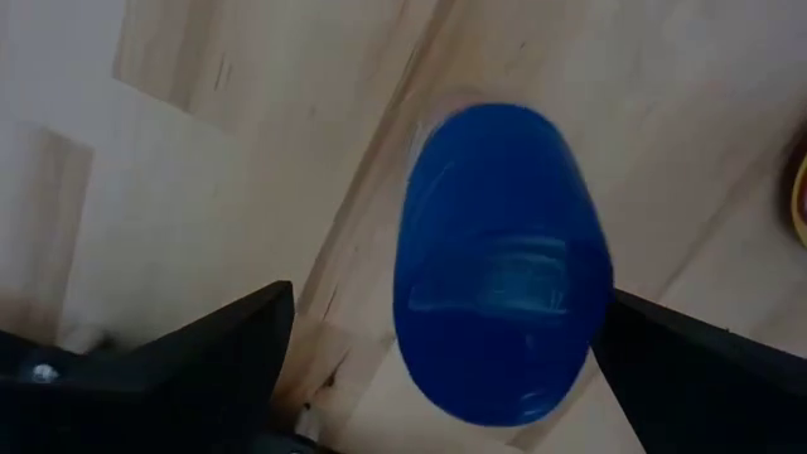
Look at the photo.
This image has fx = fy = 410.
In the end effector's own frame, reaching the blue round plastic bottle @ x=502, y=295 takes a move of 0.7 cm right, 2.1 cm up and 3.4 cm back.
